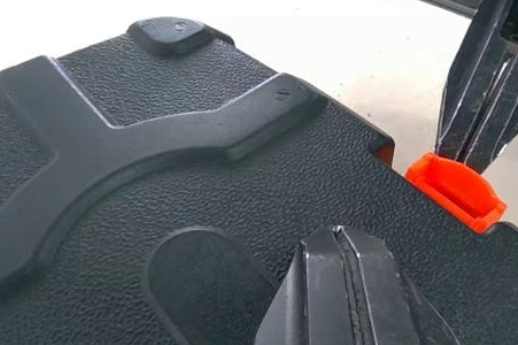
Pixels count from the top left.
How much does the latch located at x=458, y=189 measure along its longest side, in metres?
0.028 metres.
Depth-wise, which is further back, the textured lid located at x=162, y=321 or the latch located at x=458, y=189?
The latch.
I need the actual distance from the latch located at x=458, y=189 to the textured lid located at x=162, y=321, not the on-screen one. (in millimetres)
85 millimetres.
